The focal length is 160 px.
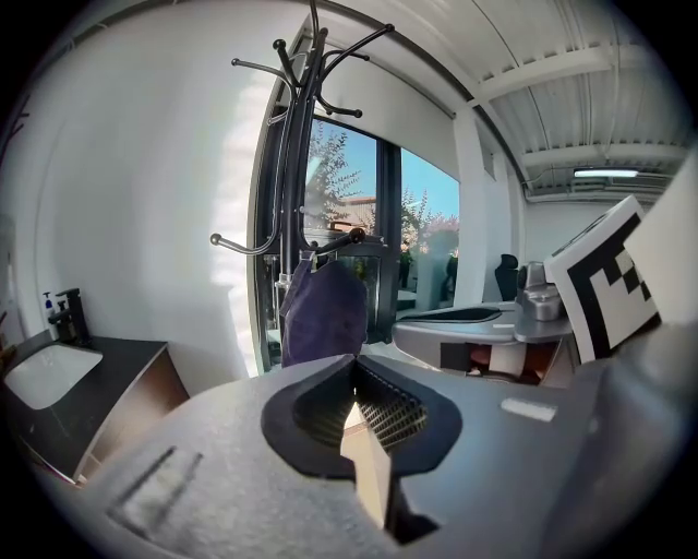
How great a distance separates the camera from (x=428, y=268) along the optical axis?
4.337 feet

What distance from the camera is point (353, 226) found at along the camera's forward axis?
0.932 meters

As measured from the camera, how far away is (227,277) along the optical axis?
41.4cm

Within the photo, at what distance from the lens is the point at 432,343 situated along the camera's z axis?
0.103m

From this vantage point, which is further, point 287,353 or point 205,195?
point 205,195

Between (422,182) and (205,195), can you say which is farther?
(422,182)

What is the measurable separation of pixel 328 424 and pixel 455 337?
0.299 feet

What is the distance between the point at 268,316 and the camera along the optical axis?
785mm

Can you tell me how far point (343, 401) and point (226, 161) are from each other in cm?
62.5

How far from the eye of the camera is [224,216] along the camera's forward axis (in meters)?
0.388

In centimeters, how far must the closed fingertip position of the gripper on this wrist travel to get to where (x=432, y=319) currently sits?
6.2

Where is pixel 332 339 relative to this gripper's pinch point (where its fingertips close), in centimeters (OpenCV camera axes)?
(-3.2, 2.6, 9.5)

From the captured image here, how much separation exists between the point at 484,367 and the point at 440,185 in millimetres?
1587

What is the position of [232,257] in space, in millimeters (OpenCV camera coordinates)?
(-341, -60, 415)

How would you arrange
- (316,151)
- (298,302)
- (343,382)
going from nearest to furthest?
1. (343,382)
2. (298,302)
3. (316,151)

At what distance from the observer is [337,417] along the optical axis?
0.082 metres

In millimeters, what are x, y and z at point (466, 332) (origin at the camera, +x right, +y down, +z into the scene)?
(71, 34, 87)

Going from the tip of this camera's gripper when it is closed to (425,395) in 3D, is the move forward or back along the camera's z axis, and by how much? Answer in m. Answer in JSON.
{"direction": "back", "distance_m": 0.051}

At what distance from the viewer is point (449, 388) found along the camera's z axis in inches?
2.38

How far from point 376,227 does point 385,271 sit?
0.922 ft

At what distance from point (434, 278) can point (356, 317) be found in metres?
1.398

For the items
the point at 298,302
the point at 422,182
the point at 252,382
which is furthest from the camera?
the point at 422,182

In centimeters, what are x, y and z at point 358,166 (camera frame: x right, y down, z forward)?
(4.6, -68.0, 89.3)

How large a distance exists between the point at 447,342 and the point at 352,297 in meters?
0.127

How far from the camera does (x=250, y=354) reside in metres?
0.465

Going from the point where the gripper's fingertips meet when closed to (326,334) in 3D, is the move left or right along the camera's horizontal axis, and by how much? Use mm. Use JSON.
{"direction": "left", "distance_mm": 39}

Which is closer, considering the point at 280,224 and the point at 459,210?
the point at 280,224
